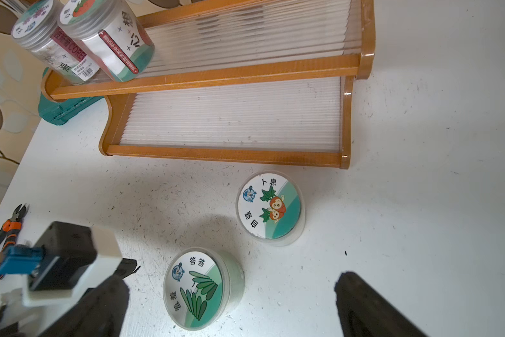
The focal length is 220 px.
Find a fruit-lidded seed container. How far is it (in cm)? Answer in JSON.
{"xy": [98, 21], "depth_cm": 25.4}
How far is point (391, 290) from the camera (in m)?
0.264
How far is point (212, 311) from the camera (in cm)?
24.1
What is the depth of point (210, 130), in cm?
43.8
